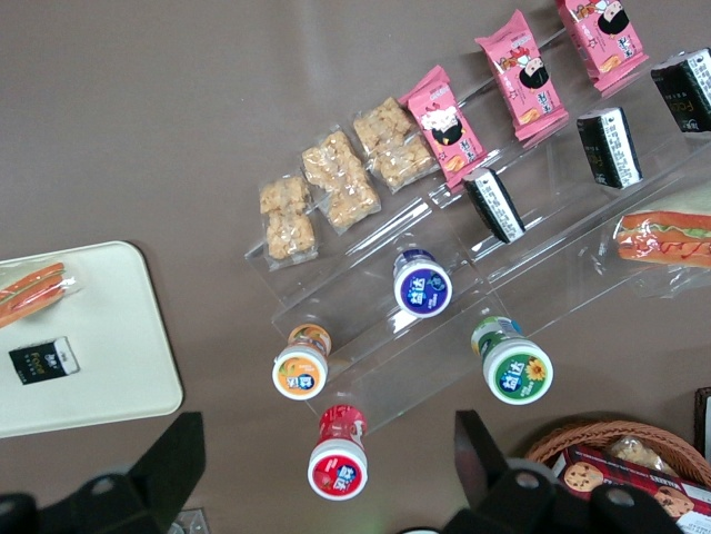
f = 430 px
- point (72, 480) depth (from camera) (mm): 681
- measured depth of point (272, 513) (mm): 680
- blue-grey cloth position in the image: not in frame
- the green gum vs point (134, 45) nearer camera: green gum
